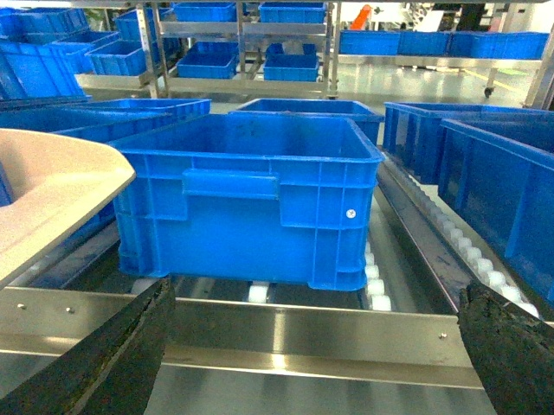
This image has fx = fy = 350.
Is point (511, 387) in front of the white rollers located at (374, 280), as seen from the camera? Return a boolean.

True

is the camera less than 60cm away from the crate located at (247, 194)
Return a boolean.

True

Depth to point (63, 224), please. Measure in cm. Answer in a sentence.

From the lens, point (63, 224) is about 27.6cm away.

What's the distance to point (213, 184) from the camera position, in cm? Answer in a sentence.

Point (213, 184) appears at a camera distance of 36.6cm.

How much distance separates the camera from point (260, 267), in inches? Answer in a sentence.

The range from the camera to point (260, 267) is 16.7in.

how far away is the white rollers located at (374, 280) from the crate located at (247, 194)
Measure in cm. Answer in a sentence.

The actual distance between the crate located at (247, 194) and the white rollers located at (374, 280) is close to 20.7cm.

